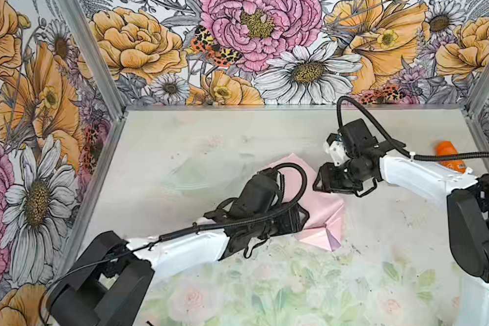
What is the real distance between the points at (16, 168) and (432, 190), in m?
0.84
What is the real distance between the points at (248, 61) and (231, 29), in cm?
11.7
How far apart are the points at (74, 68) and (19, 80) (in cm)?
22.9
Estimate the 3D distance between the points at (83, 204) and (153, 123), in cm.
32.1
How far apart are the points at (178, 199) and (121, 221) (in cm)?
15.5
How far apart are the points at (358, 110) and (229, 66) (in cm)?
55.7
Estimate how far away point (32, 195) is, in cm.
85.1
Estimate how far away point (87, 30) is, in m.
1.05
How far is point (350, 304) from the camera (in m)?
0.84
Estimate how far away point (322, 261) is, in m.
0.91
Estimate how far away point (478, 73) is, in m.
1.20
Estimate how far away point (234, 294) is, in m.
0.86
